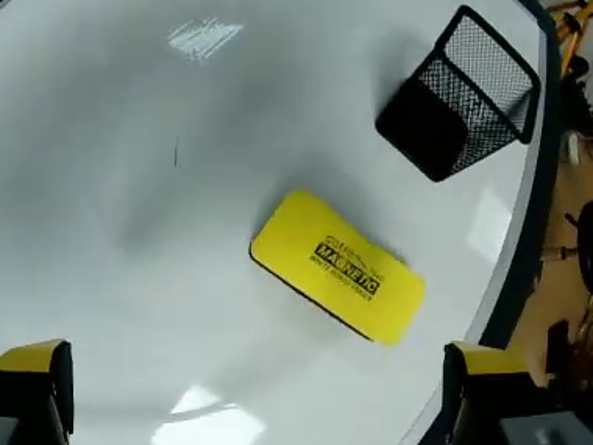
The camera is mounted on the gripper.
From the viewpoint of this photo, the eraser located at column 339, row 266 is 189 mm away.
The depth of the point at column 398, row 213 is 234 mm.
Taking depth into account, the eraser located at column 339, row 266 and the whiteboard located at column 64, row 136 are 213 mm apart.
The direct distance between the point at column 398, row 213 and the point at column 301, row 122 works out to 97 mm.
